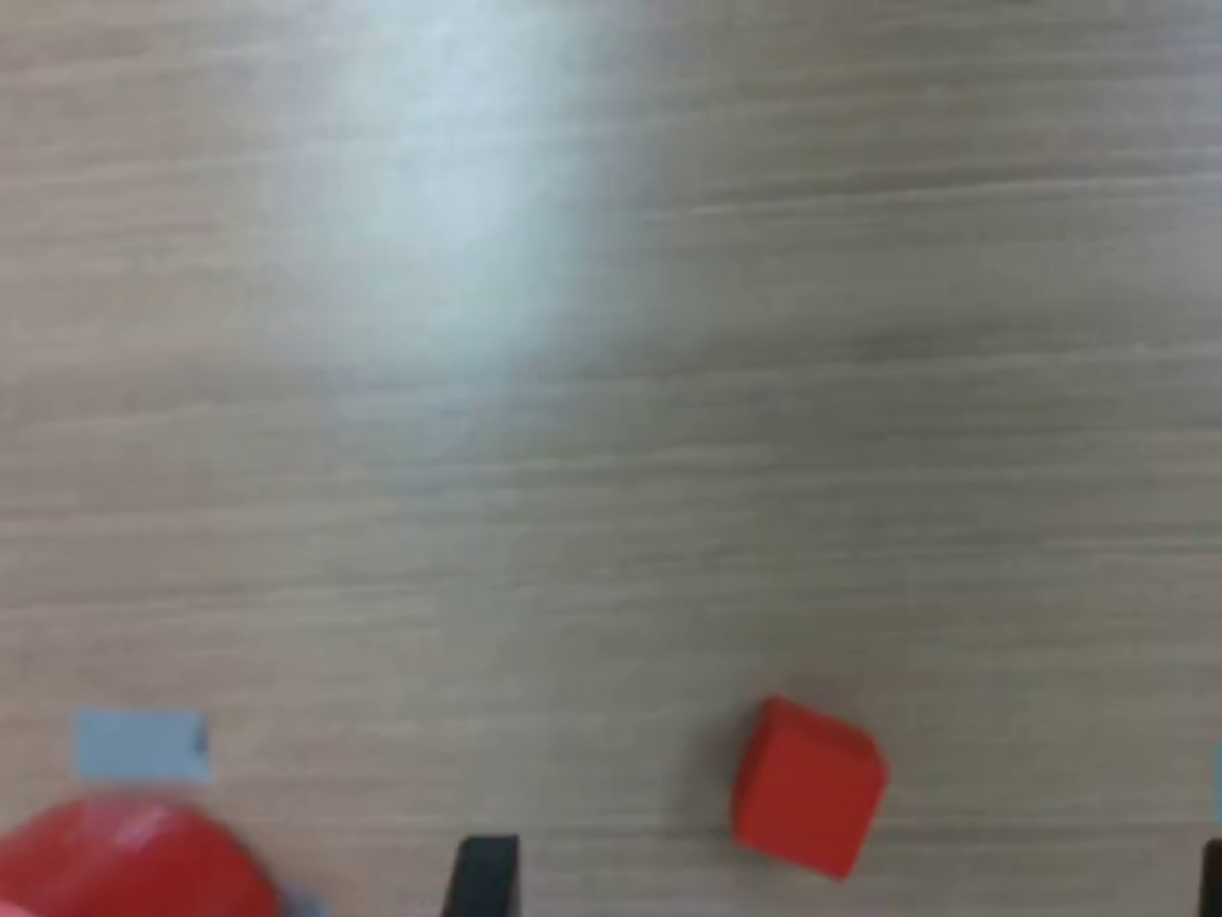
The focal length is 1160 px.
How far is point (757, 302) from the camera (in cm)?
26.2
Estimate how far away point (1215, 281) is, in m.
0.25
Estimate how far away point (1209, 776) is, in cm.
25.9
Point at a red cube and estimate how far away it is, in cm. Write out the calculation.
Location: (812, 778)
Edge pixels: (784, 858), (834, 719)
Span in pixels = √((834 - 784)² + (858 - 719)²) = 148 px
Physical span ≈ 3.2 cm
Depth = focal length · physical span / span in pixels = 1160 · 3.2 / 148 = 25.1 cm
